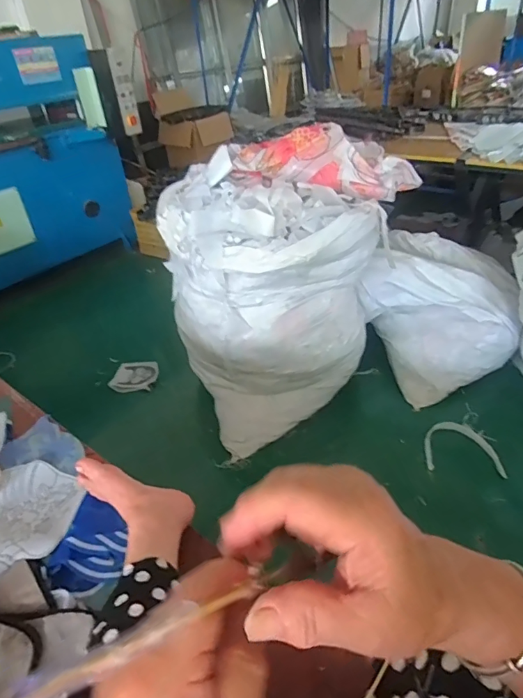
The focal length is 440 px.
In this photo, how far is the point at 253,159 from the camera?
5.039ft

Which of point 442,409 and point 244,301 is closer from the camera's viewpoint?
point 244,301

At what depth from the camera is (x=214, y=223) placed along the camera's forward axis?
1400 mm

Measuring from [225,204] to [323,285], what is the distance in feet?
1.35

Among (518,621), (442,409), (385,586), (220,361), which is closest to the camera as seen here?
(385,586)

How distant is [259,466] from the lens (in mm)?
1694

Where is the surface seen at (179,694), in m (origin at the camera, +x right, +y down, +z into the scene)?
(-0.029, 0.124, 0.158)

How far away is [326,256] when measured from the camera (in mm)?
1382

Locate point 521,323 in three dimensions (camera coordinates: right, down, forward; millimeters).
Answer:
(987, -97, 1680)

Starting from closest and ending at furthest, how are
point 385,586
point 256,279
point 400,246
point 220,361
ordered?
1. point 385,586
2. point 256,279
3. point 220,361
4. point 400,246

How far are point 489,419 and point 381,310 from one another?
61.4 cm

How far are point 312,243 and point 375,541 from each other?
3.861 feet

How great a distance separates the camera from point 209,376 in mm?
1823

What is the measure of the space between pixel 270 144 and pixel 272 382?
849 mm

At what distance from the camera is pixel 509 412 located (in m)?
1.69

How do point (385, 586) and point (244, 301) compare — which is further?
point (244, 301)

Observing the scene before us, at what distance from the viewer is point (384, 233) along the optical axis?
1.52 metres

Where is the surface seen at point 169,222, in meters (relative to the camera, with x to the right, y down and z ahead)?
(-0.313, -0.431, 1.504)

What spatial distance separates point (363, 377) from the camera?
1940 millimetres

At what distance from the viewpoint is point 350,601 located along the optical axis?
180mm

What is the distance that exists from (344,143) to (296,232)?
41.4 cm

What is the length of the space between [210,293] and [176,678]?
4.351 feet

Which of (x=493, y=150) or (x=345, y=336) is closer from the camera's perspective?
(x=345, y=336)
